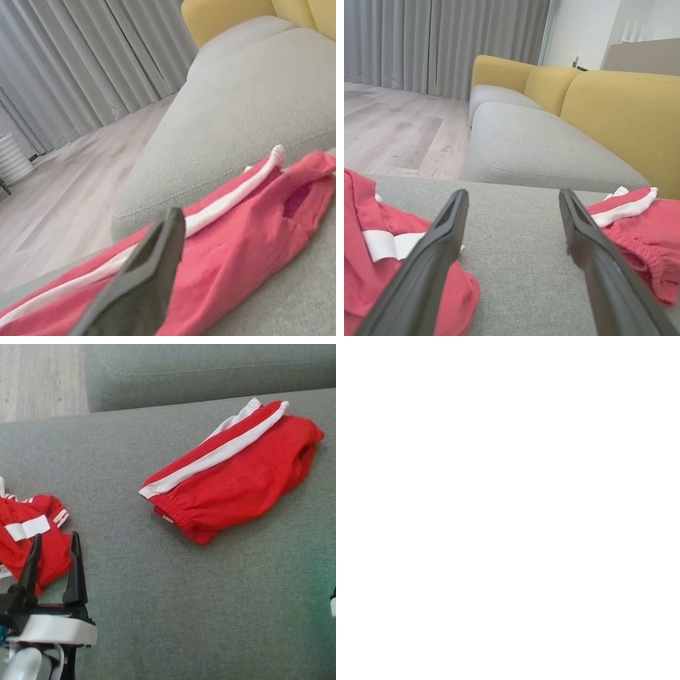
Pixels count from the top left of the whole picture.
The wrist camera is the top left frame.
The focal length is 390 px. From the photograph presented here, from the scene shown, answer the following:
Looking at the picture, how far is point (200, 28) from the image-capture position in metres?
2.730

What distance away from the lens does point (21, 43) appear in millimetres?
3754

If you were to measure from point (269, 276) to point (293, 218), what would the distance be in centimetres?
4.9

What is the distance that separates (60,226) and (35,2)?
244.3 centimetres

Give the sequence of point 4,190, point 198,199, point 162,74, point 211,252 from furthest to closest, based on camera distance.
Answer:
point 162,74 > point 4,190 > point 198,199 > point 211,252

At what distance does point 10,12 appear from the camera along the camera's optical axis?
367.1 cm

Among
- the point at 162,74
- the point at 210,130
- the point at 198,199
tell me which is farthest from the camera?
the point at 162,74

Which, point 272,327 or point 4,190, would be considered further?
point 4,190

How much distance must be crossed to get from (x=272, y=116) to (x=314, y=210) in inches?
14.52

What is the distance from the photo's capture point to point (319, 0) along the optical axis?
1.179 meters

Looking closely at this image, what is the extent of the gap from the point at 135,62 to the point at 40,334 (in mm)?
3562

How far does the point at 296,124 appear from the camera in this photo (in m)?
0.563

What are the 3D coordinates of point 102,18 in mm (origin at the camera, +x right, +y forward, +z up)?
(-536, 3563, 1274)

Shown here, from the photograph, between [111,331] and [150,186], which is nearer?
[111,331]

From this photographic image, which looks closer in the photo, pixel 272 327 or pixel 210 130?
pixel 272 327

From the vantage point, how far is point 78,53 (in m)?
3.705

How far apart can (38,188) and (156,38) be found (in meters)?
1.639

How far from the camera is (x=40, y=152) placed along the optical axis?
4.130m

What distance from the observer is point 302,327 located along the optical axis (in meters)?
0.204

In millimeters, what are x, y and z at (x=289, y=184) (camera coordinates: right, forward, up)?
(92, 284, -12)

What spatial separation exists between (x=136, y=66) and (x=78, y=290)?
3514mm

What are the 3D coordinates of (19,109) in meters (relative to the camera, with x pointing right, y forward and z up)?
(-1.328, 3.979, 0.527)

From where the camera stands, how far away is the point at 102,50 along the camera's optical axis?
3.665 meters
